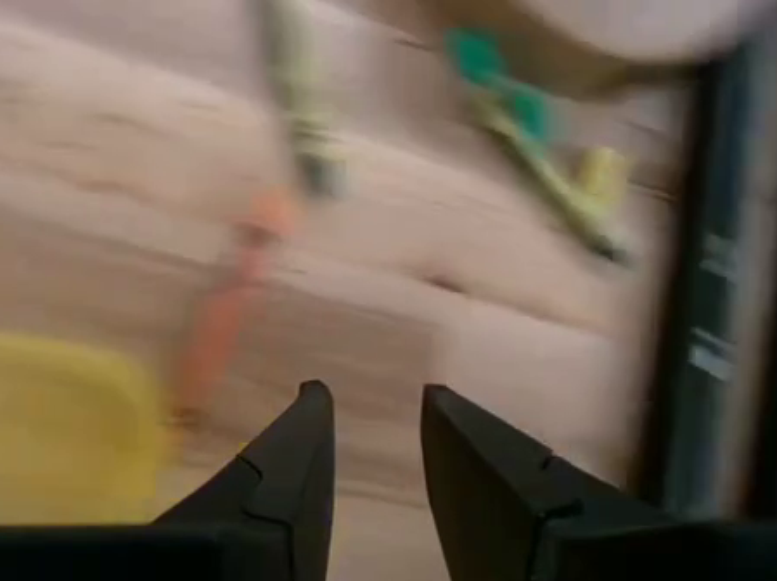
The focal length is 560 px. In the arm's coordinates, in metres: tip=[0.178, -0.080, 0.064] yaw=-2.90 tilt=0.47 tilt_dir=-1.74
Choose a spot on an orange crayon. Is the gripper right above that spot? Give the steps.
Orange crayon: pixel (222, 320)
Spot straight below the gripper: (315, 381)
Offset right in the picture ≈ -0.031 m
Offset up in the picture ≈ 0.020 m
Picture right, in the arm's axes = (cos(yaw), sin(yaw)) = (cos(-2.90), sin(-2.90)) = (-0.971, -0.239)
Picture up, in the arm's axes = (-sin(yaw), cos(yaw)) = (0.239, -0.971)
Move = offset right × picture right + offset up × picture up = -0.031 × (-0.971, -0.239) + 0.020 × (0.239, -0.971) = (0.035, -0.012) m
New position = tip + move = (0.178, -0.080) + (0.035, -0.012) = (0.213, -0.092) m
Length of the move = √(0.035² + (-0.012)²) = 0.037 m
Lined up (within 0.02 m)? 0.037 ≥ 0.02, so no
